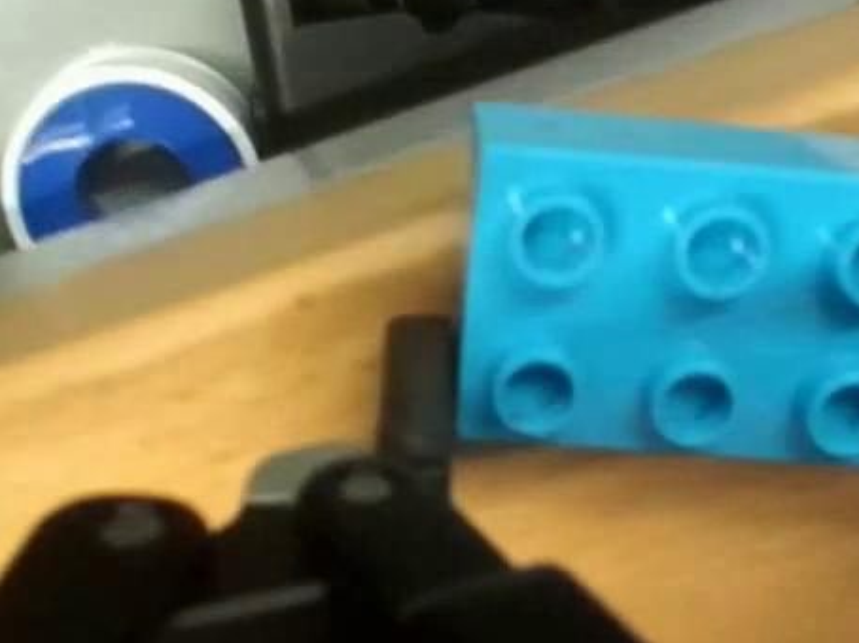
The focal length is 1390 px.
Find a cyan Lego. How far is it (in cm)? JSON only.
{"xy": [786, 299], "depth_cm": 14.1}
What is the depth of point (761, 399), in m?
0.145
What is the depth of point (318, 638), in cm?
11.6
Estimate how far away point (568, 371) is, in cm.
14.1
